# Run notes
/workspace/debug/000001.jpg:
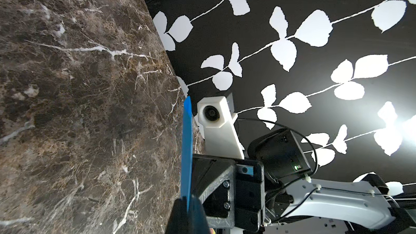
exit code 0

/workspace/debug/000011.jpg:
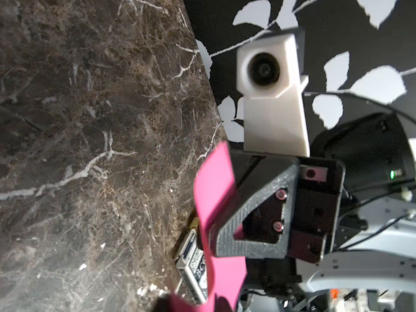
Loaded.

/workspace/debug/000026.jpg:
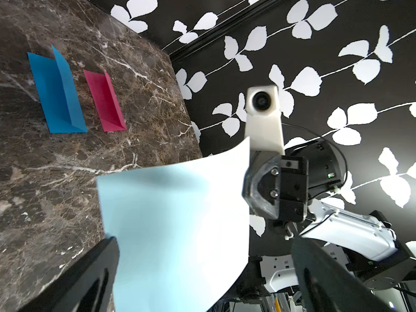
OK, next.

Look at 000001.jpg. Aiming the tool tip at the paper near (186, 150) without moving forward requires 0.2 cm to the left and 2.5 cm up.
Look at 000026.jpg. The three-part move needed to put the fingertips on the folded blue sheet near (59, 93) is 23.4 cm to the left, 1.5 cm up and 23.6 cm forward.
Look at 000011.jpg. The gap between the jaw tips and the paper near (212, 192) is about 4.8 cm.
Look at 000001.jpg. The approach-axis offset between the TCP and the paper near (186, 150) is 1.3 cm.
